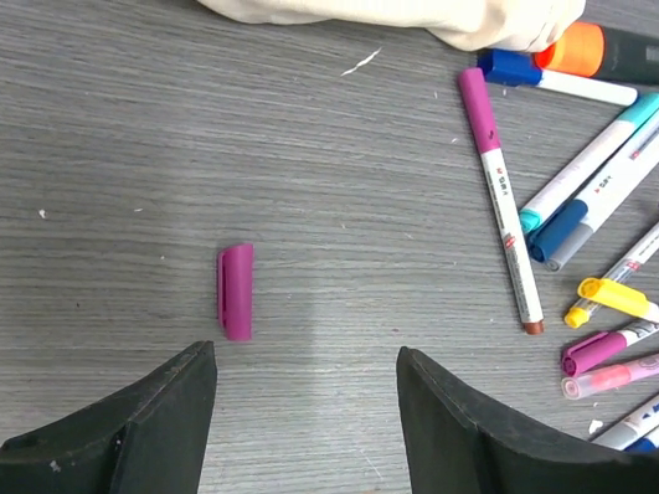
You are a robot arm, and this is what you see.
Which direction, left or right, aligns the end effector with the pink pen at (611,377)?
Right!
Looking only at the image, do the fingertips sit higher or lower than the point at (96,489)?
The fingertips are higher in the image.
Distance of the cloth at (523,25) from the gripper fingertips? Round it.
I'd put it at 19 cm.
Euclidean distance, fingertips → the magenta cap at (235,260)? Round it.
roughly 7 cm
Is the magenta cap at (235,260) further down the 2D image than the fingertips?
No.
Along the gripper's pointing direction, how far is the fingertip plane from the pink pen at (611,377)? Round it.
About 6 cm.
